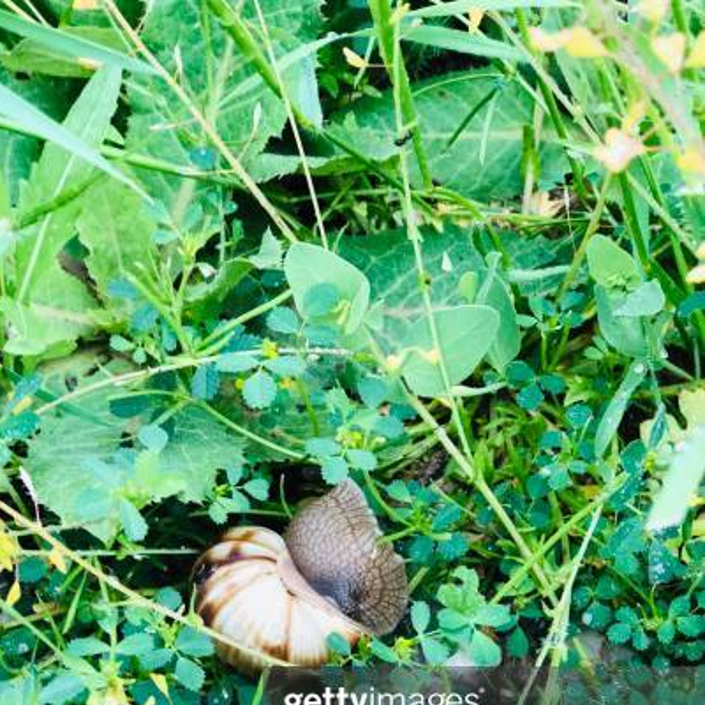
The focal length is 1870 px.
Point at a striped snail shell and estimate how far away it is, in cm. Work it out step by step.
Location: (302, 584)
Opposite edges: (203, 619), (393, 552)
Apparent size = sqrt((393 - 203)^2 + (619 - 552)^2) = 201 px
Real size: about 4.2 cm
Distance = focal length * real size / apparent size = 1870 * 4.2 / 201 = 39.1 cm
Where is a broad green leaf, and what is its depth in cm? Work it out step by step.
Location: (455, 133)
Opposite edges: (330, 122), (559, 145)
Apparent size = sqrt((559 - 330)^2 + (145 - 122)^2) = 230 px
Real size: about 5.1 cm
Distance = focal length * real size / apparent size = 1870 * 5.1 / 230 = 41.5 cm
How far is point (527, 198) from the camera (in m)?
0.414
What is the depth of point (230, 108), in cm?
39.9
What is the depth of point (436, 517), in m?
0.386
